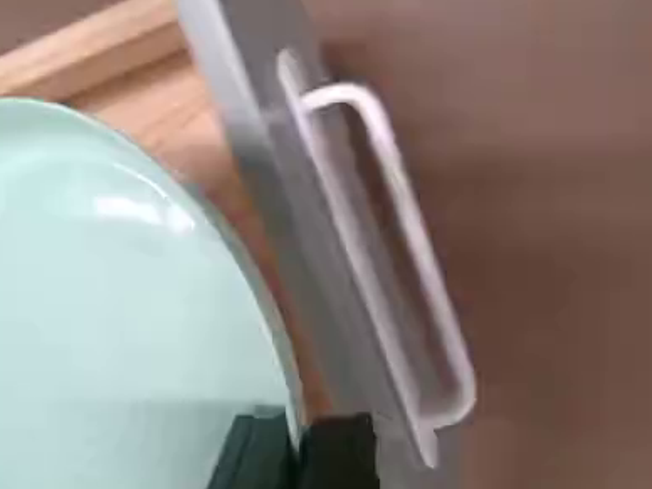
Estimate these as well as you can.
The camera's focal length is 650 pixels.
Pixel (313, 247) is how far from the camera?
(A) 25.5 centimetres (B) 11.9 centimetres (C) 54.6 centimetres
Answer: A
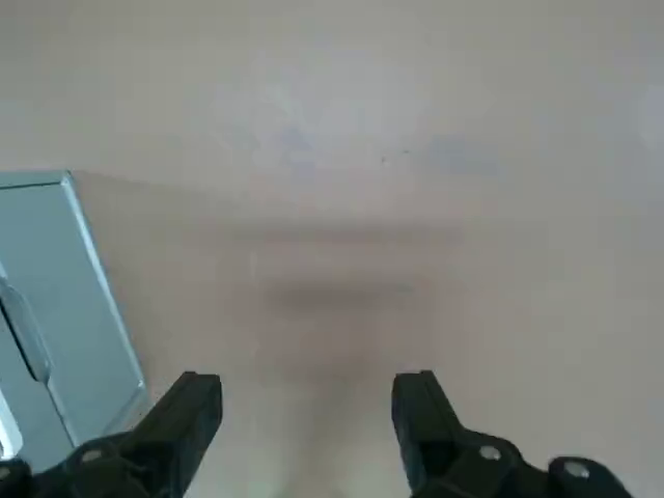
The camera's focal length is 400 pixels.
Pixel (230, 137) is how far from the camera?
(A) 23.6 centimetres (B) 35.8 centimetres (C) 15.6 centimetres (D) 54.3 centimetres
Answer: D
